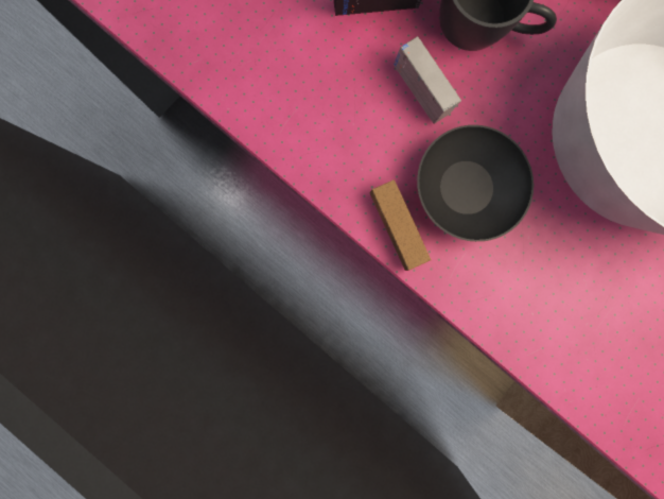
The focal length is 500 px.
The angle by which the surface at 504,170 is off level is 40°.
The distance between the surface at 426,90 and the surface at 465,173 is 9.5 cm.
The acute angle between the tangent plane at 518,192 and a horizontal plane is 47°.
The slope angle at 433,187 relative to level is 39°.
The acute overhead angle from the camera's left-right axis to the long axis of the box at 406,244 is 66°.
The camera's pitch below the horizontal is 87°.
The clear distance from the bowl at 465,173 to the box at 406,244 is 1.5 cm.
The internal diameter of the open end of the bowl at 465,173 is 11.3 cm.
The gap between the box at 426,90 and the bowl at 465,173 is 1.7 cm.
